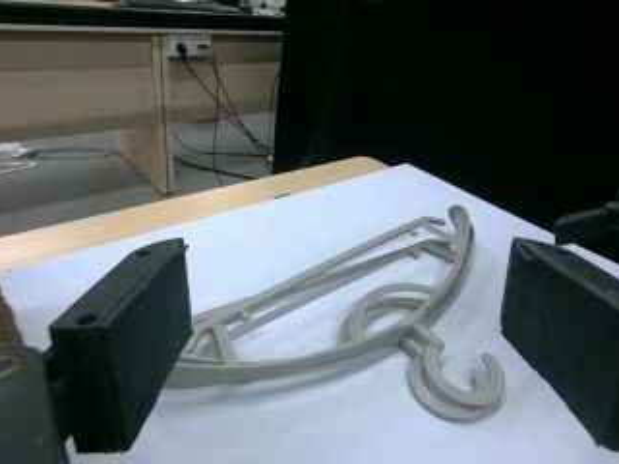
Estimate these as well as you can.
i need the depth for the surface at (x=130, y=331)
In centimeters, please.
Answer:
7.3 cm.
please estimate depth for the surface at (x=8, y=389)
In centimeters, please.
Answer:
5.7 cm.
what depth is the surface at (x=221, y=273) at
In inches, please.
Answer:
16.8 in.
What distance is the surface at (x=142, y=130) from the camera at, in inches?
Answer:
70.2 in.
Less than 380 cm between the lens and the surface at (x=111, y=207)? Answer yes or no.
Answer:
Yes.
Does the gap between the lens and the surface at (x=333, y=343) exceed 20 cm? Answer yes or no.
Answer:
Yes.
